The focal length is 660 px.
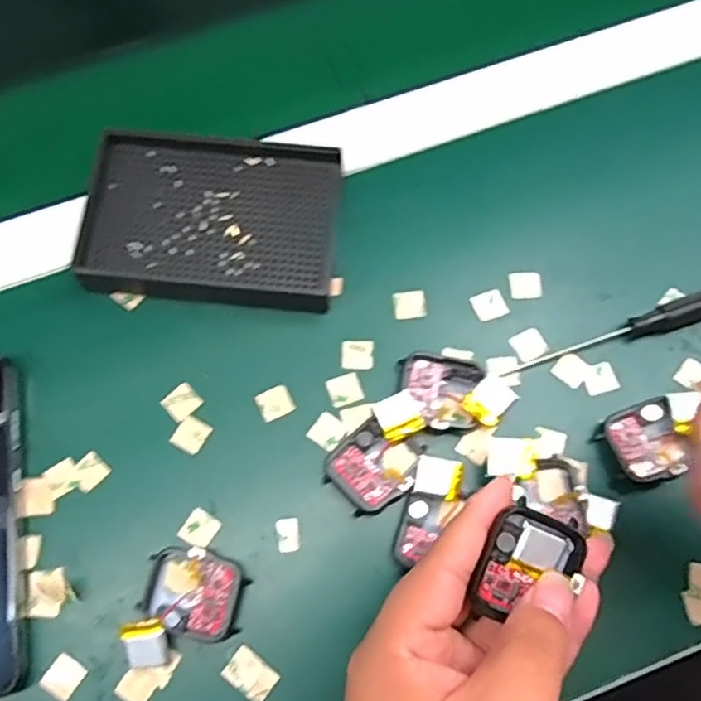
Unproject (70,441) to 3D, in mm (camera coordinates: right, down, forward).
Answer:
(-145, 47, 332)

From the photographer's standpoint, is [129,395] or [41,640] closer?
[41,640]

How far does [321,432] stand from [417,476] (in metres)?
0.06

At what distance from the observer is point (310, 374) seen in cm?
34.7

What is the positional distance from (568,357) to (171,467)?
21.7 cm

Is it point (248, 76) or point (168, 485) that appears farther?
point (248, 76)

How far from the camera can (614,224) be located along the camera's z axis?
39.0 centimetres

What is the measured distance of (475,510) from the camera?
24.7 cm

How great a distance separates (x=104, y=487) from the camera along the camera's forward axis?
1.071 feet

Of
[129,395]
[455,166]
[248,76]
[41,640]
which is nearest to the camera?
[41,640]

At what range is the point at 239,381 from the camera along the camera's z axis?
13.62 inches

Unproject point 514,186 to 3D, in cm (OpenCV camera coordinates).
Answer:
(9.8, -9.8, 40.1)

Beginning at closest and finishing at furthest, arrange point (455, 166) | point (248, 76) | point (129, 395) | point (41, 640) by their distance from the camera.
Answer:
point (41, 640) → point (129, 395) → point (455, 166) → point (248, 76)

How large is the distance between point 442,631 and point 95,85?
427mm

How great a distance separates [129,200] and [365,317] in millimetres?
146

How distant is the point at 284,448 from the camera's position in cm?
33.5

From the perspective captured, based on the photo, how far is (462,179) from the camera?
40.1cm

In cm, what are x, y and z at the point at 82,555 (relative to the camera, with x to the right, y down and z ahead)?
(-13.3, 10.1, 31.6)

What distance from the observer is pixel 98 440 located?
0.33m

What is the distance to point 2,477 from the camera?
0.32 meters

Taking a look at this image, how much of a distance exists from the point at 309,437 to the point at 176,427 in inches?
2.74

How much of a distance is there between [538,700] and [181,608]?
0.549 feet

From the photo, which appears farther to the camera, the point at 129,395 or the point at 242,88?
the point at 242,88
